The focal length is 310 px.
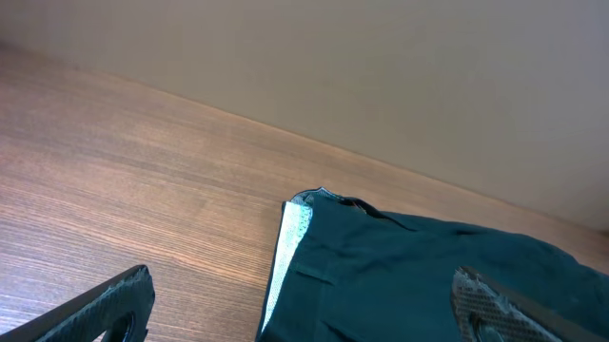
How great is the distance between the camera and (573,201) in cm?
66.6

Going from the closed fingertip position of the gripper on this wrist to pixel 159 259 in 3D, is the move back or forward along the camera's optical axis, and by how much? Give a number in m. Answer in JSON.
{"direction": "forward", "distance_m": 0.185}

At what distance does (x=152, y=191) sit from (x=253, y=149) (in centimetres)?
19.2

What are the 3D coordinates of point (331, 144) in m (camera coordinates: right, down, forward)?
(0.052, -0.054, 0.624)

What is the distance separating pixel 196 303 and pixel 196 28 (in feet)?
1.45

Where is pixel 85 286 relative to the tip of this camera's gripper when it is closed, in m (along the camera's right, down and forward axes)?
(-0.171, 0.056, 0.143)

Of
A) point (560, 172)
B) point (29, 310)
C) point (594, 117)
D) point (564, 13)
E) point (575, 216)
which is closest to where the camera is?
point (29, 310)

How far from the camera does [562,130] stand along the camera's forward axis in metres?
0.57

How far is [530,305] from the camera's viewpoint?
68 millimetres

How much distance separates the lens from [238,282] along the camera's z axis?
0.29 m

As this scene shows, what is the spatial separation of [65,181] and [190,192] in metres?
0.12

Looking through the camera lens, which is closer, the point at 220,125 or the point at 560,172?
the point at 220,125

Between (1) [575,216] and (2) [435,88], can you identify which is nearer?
(2) [435,88]

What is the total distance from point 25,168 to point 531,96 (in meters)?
0.73

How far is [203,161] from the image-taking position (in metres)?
0.43

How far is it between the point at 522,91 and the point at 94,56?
0.76 meters

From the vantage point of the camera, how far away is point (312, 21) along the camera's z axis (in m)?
0.49

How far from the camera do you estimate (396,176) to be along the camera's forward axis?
602 mm

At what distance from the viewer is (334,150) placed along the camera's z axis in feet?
2.01

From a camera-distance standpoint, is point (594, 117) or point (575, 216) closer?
point (594, 117)

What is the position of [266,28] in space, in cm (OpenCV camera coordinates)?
(-6.3, -23.4, 50.4)

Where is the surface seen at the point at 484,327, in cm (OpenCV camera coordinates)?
(4.7, 4.1, 8.1)

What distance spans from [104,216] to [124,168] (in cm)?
8.3

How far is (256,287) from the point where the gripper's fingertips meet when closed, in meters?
0.21

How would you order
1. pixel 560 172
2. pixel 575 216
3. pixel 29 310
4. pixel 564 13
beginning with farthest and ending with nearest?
pixel 575 216, pixel 560 172, pixel 564 13, pixel 29 310

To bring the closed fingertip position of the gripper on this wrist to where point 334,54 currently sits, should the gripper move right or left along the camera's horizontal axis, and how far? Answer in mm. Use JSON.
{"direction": "right", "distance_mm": 50}

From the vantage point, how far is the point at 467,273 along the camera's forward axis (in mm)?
88
